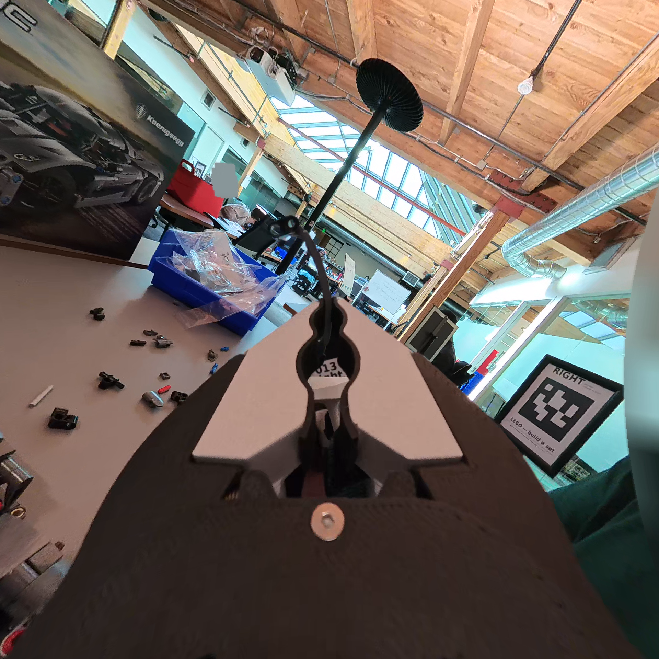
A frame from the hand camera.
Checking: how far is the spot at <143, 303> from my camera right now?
42.5 centimeters

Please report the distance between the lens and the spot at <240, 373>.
8.7 centimeters

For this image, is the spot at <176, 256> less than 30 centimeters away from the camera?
No

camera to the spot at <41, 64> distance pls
29.9 centimeters

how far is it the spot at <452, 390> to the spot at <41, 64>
51.1 centimeters

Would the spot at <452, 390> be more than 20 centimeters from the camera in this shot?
No

